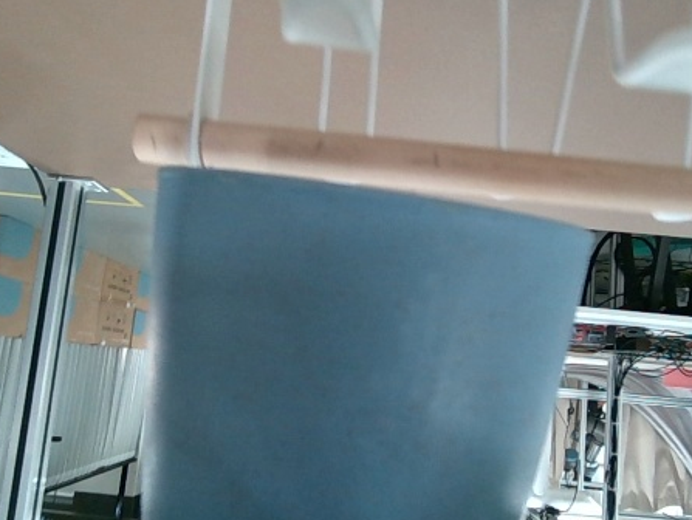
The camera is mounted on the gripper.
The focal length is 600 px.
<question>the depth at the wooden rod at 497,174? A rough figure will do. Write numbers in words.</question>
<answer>Sixteen centimetres</answer>
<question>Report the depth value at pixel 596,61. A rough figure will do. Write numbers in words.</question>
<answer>Forty-two centimetres</answer>
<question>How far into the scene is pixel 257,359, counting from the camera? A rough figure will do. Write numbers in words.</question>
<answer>Thirteen centimetres</answer>
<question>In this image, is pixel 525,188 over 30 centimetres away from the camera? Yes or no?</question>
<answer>No</answer>
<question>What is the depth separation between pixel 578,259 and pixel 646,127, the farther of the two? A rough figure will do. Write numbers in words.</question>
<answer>Thirty-eight centimetres</answer>
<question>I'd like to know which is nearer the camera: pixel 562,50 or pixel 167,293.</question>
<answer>Pixel 167,293</answer>
